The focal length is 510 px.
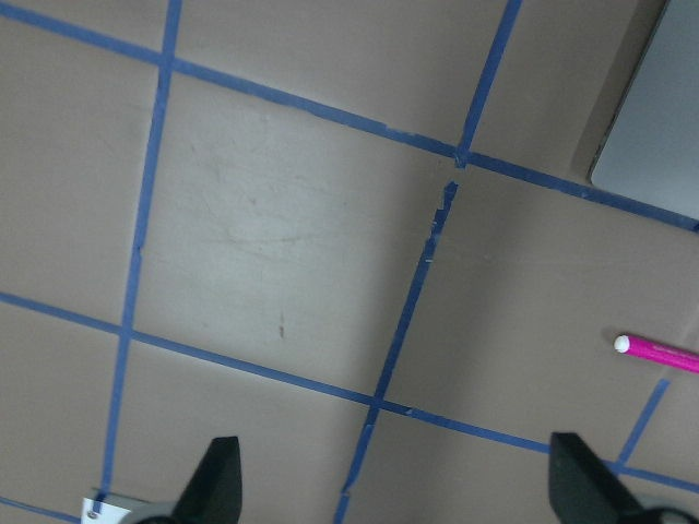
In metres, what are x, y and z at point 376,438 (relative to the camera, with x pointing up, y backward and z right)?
(-0.167, -0.484, 0.023)

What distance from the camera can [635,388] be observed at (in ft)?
1.51

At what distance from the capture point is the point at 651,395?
0.46 m

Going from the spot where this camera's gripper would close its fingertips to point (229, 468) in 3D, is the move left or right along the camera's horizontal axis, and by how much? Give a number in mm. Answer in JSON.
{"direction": "left", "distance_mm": 45}

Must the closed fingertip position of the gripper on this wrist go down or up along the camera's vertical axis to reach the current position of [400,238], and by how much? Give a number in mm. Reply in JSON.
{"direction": "up", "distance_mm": 79}

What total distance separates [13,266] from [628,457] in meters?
0.60

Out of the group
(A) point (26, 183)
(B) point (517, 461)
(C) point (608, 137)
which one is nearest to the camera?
(C) point (608, 137)

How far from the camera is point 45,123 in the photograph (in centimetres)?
41.7

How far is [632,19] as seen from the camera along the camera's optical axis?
0.37m

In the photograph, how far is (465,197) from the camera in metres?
0.41

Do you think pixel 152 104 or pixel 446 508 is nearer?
pixel 152 104

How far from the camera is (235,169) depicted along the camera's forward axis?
16.50 inches

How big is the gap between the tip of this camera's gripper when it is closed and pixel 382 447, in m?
0.35

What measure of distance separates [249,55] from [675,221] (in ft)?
1.20

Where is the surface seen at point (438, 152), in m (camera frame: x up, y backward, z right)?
(0.090, -0.406, 0.069)

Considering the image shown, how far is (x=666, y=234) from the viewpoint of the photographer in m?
0.42

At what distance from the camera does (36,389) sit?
489 mm

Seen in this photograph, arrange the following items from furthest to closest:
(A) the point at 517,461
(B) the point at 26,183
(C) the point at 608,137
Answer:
1. (A) the point at 517,461
2. (B) the point at 26,183
3. (C) the point at 608,137

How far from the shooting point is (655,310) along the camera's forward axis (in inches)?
17.21

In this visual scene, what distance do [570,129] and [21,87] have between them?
441mm

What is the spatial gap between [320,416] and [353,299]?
0.12m

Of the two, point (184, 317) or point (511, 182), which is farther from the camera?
point (184, 317)

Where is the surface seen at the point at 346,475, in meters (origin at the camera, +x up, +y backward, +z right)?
(-0.208, -0.498, -0.006)

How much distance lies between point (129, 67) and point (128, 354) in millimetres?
253

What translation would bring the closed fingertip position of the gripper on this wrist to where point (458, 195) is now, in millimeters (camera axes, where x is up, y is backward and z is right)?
(113, -255, 74)

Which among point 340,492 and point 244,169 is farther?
point 340,492

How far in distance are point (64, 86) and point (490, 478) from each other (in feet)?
1.70
